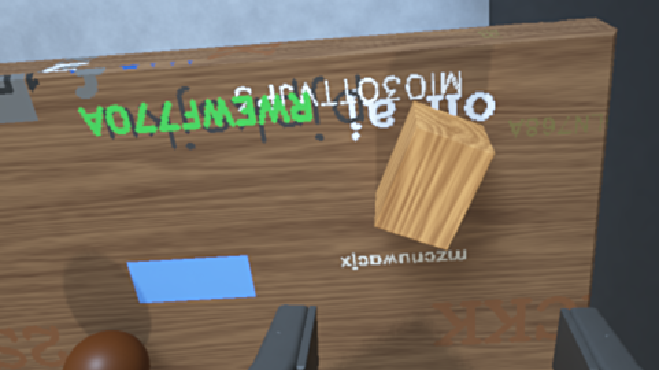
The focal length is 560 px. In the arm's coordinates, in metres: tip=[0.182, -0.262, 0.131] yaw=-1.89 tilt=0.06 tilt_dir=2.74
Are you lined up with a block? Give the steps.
Block: at (432, 176)
Where the gripper would land: (418, 177)
Error right in the image ≈ 0.005 m
Error up in the image ≈ 0.001 m
Image right, in the arm's axes = (cos(yaw), sin(yaw)) = (cos(-1.89), sin(-1.89)) = (-0.314, -0.949)
Image up, in the arm's axes = (-sin(yaw), cos(yaw)) = (0.949, -0.314)
Move = error right × image right + error up × image up = 0.005 × (-0.314, -0.949) + 0.001 × (0.949, -0.314) = (-0.001, -0.005) m
New position = tip + move = (0.182, -0.262) + (-0.001, -0.005) = (0.181, -0.267) m
Distance to move = √((-0.001)² + (-0.005)²) = 0.005 m
Lined up (within 0.02 m)? 0.005 < 0.02, so yes
